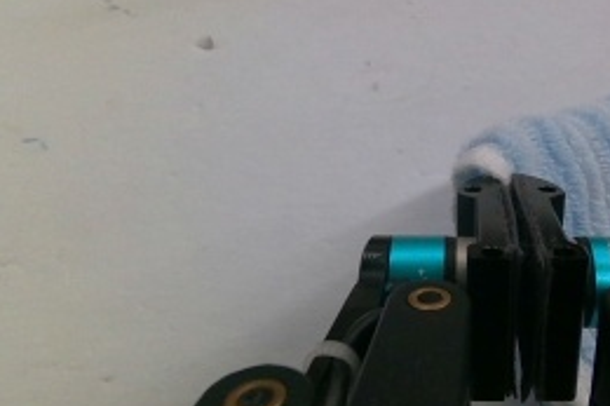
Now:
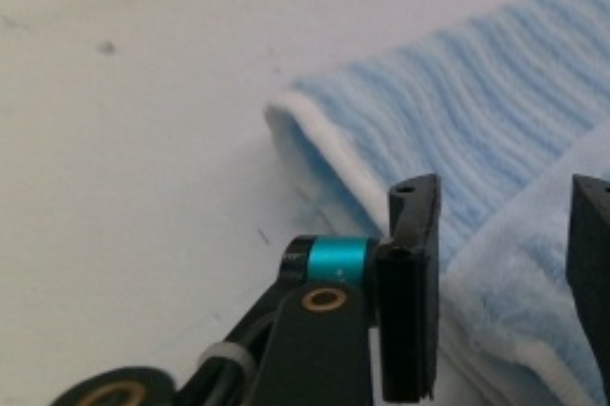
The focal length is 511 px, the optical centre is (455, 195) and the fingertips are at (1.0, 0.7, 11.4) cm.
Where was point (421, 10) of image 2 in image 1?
[517, 34]
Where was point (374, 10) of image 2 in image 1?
[470, 29]
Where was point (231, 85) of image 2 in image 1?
[330, 98]
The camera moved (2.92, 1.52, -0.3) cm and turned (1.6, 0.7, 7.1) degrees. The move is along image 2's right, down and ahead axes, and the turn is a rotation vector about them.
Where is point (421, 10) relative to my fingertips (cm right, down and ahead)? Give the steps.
Same point in image 1: (517, 34)
Lens distortion: small
Corrected for the turn = (517, 34) rotated by (-1.6, -0.7, -7.1) degrees = (491, 44)
Shift in x = 491 - 421 = 70 px
Pixels from centre = 491 - 455 = 36 px
Depth = (focal length × move right - pixels from centre × move ahead) / shift = (511 × 2.92 - 36 × (-0.3)) / 70 = (1492.12 - (-10.8)) / 70 = 1502.92 / 70 = 21.5 cm
Right of the camera = (x - centre x) × depth / focal length = (421 - 455) × 21.5 / 511 = -1.4 cm
Down from the camera = (y - centre y) × depth / focal length = (10 - 195) × 21.5 / 511 = -7.8 cm
From the fingertips = (right, down, depth) - fingertips = (-1.4, -7.8, 21.5) - (1.0, 0.7, 11.4) = (-2.4, -8.5, 10.1) cm
Is that point where the fingertips would close? no
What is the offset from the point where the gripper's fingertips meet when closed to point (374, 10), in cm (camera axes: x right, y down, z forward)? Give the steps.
Same point in image 1: (470, 29)
Lens distortion: small
Corrected for the turn = (470, 29) rotated by (-1.6, -0.7, -7.1) degrees = (444, 44)
Shift in x = 444 - 374 = 70 px
Pixels from centre = 444 - 455 = -11 px
Depth = (focal length × move right - pixels from centre × move ahead) / shift = (511 × 2.92 - (-11) × (-0.3)) / 70 = (1492.12 - 3.3) / 70 = 1488.82 / 70 = 21.3 cm
Right of the camera = (x - centre x) × depth / focal length = (374 - 455) × 21.3 / 511 = -3.4 cm
Down from the camera = (y - centre y) × depth / focal length = (10 - 195) × 21.3 / 511 = -7.7 cm
From the fingertips = (right, down, depth) - fingertips = (-3.4, -7.7, 21.3) - (1.0, 0.7, 11.4) = (-4.4, -8.4, 9.9) cm
Is that point where the fingertips would close? no
